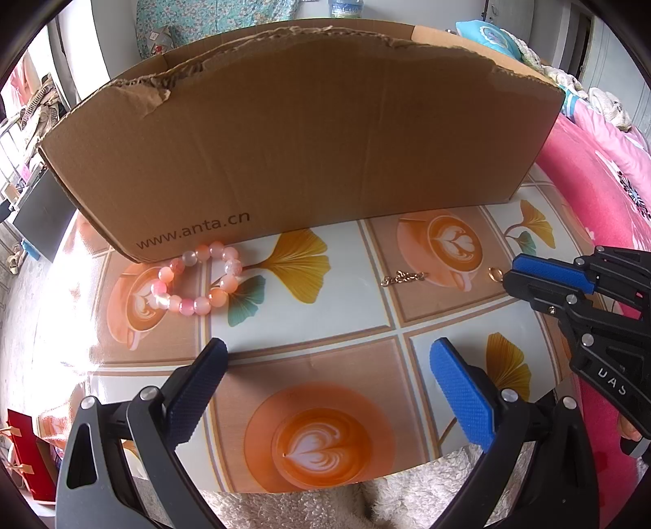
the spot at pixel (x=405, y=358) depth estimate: 4.4 in.
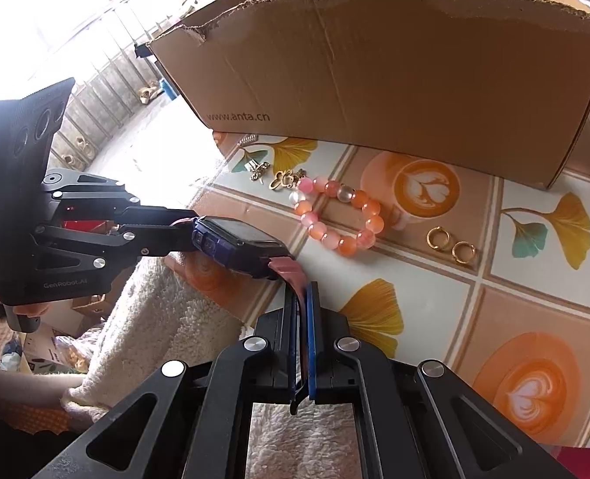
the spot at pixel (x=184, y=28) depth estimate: 5.0 in.
